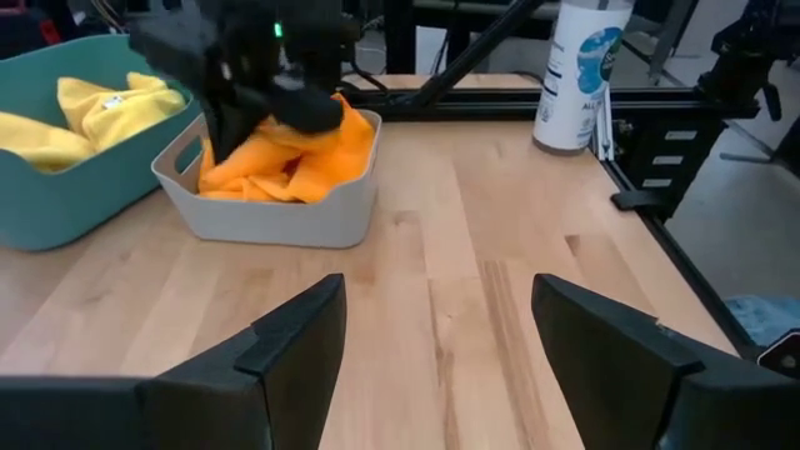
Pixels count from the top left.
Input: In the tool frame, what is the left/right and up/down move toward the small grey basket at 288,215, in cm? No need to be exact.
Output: left: 11 / down: 6
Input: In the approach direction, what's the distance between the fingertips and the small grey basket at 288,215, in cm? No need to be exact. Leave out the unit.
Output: 25
